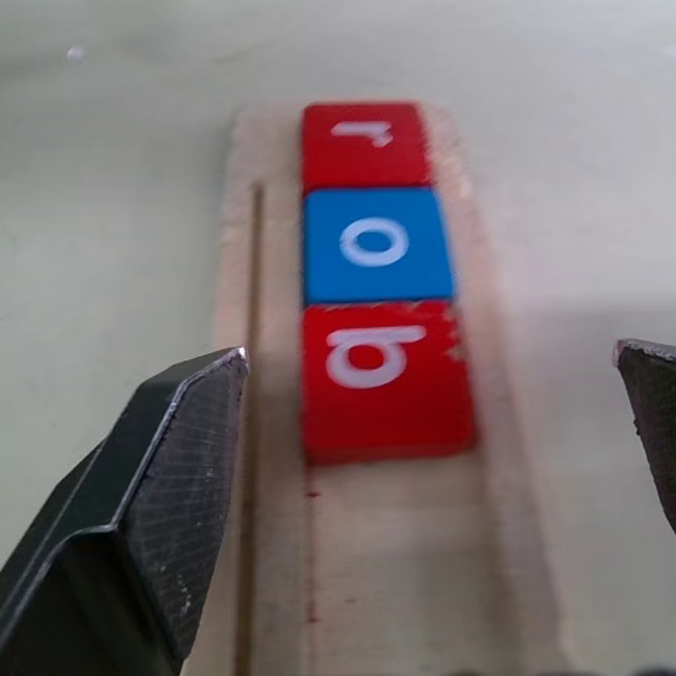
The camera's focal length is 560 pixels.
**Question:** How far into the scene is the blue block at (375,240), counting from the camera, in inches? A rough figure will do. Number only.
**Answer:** 5

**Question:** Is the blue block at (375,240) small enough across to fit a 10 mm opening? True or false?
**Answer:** False.

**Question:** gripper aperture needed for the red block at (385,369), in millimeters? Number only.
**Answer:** 31

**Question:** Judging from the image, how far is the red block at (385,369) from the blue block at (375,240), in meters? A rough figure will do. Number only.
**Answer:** 0.03

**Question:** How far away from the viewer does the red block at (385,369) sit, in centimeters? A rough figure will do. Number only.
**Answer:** 11

